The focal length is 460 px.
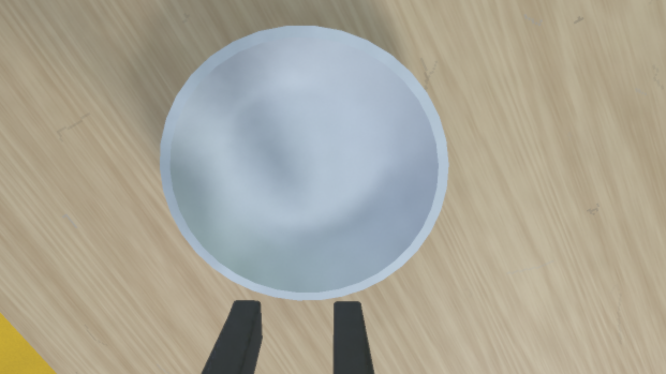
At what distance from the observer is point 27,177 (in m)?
0.156

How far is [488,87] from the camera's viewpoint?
0.147m

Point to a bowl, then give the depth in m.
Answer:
(304, 163), 0.151 m

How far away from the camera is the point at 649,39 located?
0.142 meters

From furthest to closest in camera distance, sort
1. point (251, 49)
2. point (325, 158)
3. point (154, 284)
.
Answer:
1. point (154, 284)
2. point (325, 158)
3. point (251, 49)

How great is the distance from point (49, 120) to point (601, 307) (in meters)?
0.207

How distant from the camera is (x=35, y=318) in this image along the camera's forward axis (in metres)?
0.175

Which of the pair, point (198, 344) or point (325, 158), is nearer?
point (325, 158)

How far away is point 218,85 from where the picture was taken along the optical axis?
0.133 metres

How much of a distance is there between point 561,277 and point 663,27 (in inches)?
3.51

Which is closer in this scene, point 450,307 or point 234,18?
point 234,18

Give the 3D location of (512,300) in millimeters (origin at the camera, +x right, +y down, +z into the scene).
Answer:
(68, 43, 174)

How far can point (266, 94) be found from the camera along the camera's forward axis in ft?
0.468

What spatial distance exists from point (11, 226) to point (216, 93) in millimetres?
94

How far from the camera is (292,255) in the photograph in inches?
6.18

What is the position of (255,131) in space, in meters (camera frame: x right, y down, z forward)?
(-0.025, -0.018, 0.147)

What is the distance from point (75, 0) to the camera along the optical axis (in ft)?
0.451
